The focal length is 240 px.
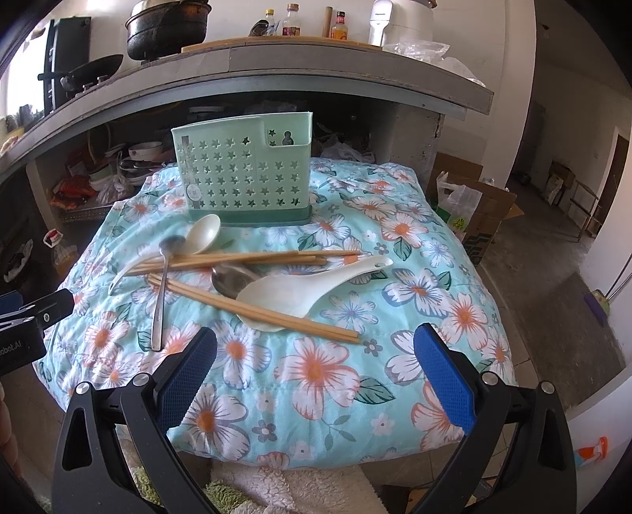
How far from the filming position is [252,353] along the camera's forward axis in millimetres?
192

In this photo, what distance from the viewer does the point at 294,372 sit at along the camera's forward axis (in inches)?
7.14

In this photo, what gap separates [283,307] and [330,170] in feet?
1.20

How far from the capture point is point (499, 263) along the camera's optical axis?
114.2 cm

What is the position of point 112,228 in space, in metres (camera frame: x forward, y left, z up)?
(0.292, 0.326, 0.053)

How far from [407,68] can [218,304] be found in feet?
1.78

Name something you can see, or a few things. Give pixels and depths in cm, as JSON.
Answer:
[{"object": "green holder", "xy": [245, 182], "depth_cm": 27.8}, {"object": "white rice paddle", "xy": [304, 286], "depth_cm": 24.3}, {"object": "flowered cloth", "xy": [316, 371], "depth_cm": 18.2}]

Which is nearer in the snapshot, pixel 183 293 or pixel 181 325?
pixel 181 325

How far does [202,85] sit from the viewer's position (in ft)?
1.30

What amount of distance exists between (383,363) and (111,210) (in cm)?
45.2

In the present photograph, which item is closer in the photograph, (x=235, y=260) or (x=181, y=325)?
(x=181, y=325)

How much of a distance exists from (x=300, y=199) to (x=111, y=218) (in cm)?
32.1

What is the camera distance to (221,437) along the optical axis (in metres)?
0.14

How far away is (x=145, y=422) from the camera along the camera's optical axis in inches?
1.72

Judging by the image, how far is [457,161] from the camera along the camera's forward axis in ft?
3.24

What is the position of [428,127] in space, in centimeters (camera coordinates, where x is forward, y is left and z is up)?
(49.1, -28.7, 33.3)

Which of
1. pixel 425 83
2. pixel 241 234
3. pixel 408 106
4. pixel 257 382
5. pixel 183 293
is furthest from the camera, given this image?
pixel 408 106

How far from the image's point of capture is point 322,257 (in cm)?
27.8
